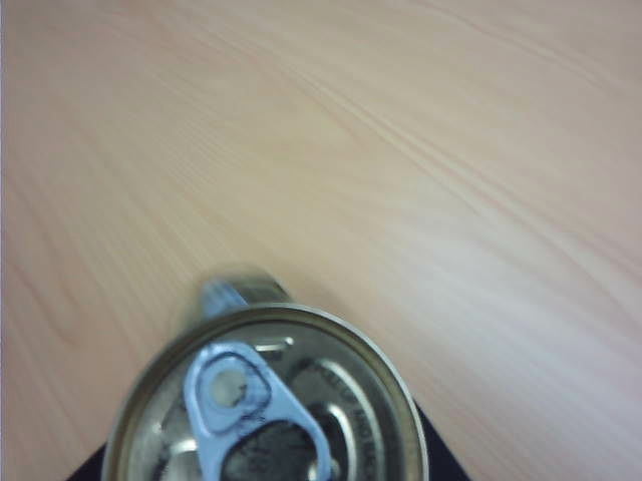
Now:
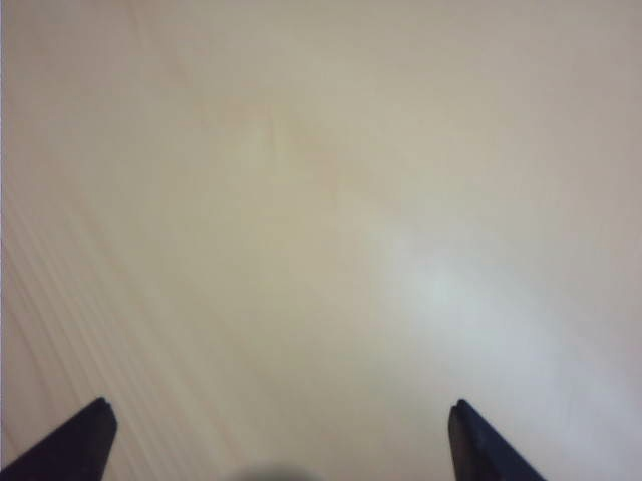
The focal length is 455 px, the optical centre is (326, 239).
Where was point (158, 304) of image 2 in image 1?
[139, 201]
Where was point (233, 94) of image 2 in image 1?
[203, 52]
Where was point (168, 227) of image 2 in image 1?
[148, 150]
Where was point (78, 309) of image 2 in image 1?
[77, 210]
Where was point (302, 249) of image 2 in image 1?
[253, 156]
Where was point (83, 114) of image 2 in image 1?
[82, 76]
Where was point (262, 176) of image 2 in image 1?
[224, 108]
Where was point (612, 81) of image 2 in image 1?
[510, 17]
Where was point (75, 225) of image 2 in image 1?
[75, 154]
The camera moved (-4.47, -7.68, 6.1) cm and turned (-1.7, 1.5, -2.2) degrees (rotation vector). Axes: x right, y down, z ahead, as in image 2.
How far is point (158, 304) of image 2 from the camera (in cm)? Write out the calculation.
Same point in image 1: (139, 201)
Lens distortion: small
Corrected for the turn = (139, 201) rotated by (1.7, -1.5, 2.2) degrees = (126, 179)
Disparity in y = 179 − 304 = -125 px
Pixels from centre = 179 − 239 = -60 px
Depth = (focal length × move down − pixels from centre × move ahead) / disparity = (455 × (-7.68) − (-60) × 6.1) / (-125) = (-3494.4 − (-366)) / (-125) = -3128.4 / (-125) = 25.0 cm
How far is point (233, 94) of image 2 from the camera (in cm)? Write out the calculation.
Same point in image 1: (203, 52)
Lens distortion: small
Corrected for the turn = (203, 52) rotated by (1.7, -1.5, 2.2) degrees = (196, 30)
Disparity in y = 30 − 94 = -64 px
Pixels from centre = 30 − 239 = -209 px
Depth = (focal length × move down − pixels from centre × move ahead) / disparity = (455 × (-7.68) − (-209) × 6.1) / (-64) = (-3494.4 − (-1274.9)) / (-64) = -2219.5 / (-64) = 34.7 cm
